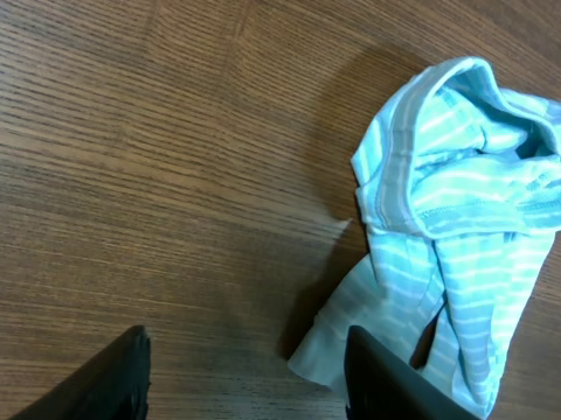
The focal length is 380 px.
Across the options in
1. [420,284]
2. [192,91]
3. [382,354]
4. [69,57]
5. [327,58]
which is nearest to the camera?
[382,354]

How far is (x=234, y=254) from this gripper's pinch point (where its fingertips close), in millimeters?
95

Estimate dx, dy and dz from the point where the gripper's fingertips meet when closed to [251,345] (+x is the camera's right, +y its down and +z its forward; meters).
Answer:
(-0.007, 0.038, 0.105)

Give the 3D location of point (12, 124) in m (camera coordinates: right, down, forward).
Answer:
(-0.105, -0.034, 0.140)

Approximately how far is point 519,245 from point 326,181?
13.7 centimetres

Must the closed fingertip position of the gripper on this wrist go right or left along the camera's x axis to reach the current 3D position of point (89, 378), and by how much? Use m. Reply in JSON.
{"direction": "left", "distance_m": 0.025}

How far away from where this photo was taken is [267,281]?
0.197m

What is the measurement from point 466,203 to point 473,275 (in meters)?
0.044

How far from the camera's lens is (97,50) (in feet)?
0.489

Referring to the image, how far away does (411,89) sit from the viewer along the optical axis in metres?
0.191

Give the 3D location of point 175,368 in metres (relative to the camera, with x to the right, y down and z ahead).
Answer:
(-0.052, 0.079, 0.184)

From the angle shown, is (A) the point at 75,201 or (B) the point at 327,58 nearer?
(A) the point at 75,201

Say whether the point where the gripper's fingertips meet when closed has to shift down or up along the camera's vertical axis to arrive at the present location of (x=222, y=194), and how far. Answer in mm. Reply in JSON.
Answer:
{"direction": "up", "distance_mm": 41}

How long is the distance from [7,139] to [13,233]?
0.038 m

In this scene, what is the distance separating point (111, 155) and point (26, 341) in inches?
3.46

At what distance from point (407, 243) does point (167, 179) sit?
0.135 meters

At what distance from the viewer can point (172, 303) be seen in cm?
17.8

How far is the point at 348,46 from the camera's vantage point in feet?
0.645

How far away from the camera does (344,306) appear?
0.210 metres

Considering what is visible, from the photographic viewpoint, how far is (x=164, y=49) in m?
0.160

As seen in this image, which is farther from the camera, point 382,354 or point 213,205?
point 213,205

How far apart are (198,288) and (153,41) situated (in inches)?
4.49

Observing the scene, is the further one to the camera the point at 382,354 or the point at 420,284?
the point at 420,284

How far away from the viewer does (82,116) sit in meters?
0.150

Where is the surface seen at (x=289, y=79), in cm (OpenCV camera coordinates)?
(0.4, -6.4, 18.6)

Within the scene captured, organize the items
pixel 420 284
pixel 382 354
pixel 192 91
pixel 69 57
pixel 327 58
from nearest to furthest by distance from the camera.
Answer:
1. pixel 382 354
2. pixel 69 57
3. pixel 192 91
4. pixel 327 58
5. pixel 420 284

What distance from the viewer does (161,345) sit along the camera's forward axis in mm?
179
